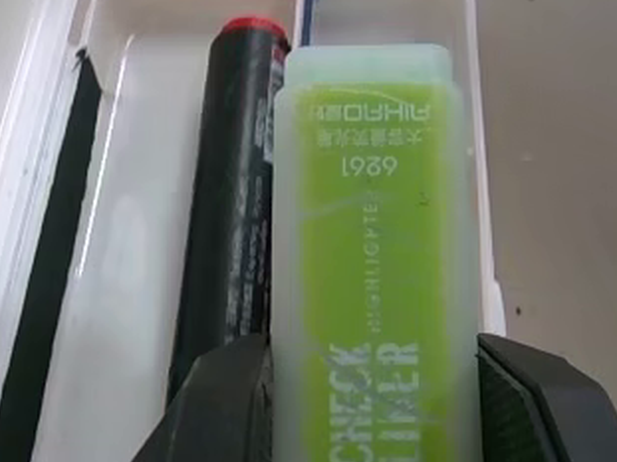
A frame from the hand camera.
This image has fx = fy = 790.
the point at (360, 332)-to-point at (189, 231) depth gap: 0.07 metres
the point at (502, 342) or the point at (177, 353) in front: the point at (502, 342)
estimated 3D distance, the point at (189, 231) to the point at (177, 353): 0.03 metres
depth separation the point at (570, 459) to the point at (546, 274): 0.09 metres
